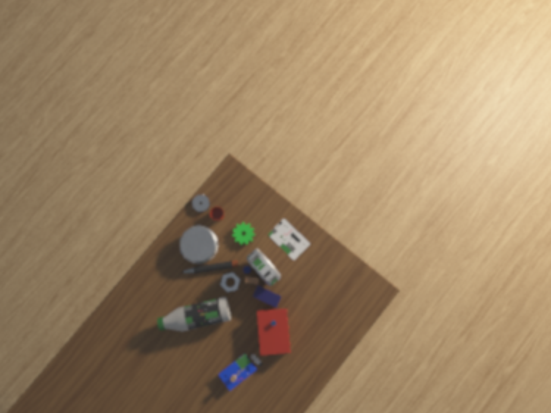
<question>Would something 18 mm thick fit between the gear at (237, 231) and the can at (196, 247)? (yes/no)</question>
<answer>Yes.</answer>
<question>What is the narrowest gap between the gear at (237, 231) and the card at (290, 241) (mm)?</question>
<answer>30</answer>
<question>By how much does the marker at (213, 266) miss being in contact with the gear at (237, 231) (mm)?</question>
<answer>37</answer>
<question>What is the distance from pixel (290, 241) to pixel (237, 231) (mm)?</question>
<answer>125</answer>
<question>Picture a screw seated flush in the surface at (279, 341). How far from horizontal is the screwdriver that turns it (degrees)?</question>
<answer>90</answer>
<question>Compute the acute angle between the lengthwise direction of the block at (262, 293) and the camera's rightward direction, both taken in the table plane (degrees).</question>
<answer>25</answer>
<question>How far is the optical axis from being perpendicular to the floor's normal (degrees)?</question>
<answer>80</answer>
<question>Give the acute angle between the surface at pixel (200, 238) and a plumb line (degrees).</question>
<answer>90</answer>
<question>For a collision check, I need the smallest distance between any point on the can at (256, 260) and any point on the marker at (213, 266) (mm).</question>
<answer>27</answer>
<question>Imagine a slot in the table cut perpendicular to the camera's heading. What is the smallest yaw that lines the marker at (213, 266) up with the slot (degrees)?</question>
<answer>9</answer>
